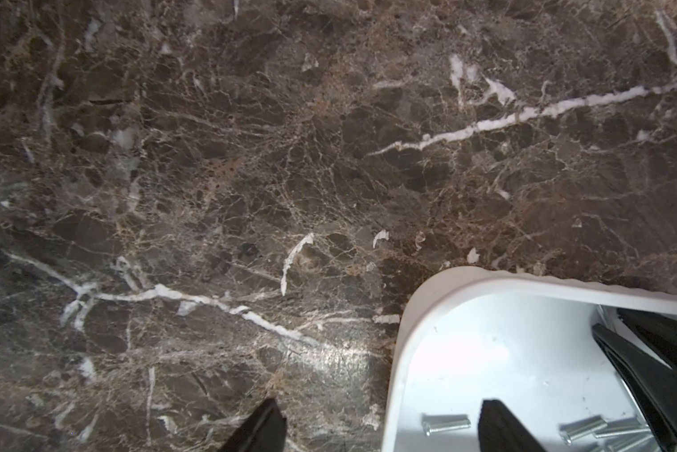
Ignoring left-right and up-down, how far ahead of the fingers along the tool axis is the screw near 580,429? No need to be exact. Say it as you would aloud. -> seven centimetres
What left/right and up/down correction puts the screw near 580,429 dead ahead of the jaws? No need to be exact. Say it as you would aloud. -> fourteen centimetres to the right and twelve centimetres down
